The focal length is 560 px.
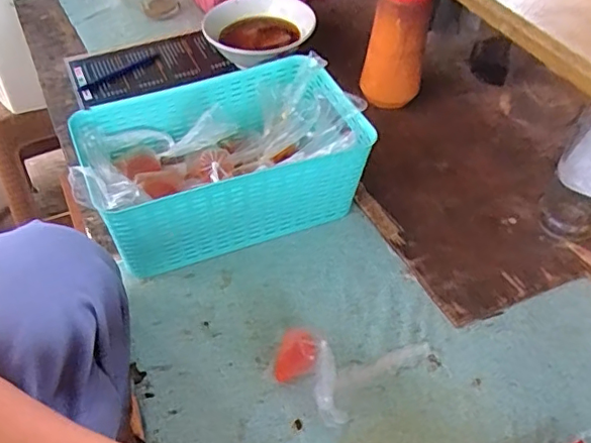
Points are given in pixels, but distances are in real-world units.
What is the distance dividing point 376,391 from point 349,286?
11.5 centimetres

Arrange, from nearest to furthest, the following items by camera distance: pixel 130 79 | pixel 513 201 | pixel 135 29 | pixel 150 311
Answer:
pixel 150 311
pixel 513 201
pixel 130 79
pixel 135 29

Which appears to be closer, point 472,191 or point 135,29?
point 472,191

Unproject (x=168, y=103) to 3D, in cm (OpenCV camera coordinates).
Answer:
(-14.2, -13.2, 61.9)

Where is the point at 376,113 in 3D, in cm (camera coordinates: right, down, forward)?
(10.3, -14.0, 74.5)

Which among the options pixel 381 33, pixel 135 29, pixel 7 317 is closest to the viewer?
pixel 7 317

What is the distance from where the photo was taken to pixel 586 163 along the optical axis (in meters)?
0.596

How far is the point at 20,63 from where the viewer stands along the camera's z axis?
1.144 m

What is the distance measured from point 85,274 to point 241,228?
0.237 m

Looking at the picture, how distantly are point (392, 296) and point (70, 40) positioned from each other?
668 mm

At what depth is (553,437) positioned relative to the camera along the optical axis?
476 mm

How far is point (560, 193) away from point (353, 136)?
24.8 cm

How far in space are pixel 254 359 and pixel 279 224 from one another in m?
0.154

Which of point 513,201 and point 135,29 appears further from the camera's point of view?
point 135,29

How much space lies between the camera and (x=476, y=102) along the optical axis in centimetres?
77.9

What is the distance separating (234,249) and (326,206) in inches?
4.30

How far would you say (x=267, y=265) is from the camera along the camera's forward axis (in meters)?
0.589

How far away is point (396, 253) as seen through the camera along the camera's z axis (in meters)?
0.600

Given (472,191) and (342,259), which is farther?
(472,191)

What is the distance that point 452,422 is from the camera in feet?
1.580

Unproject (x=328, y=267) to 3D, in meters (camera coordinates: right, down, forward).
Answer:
(0.034, 0.048, 0.591)

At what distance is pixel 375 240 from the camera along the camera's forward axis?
615 millimetres

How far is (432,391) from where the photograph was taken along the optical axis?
1.634 feet
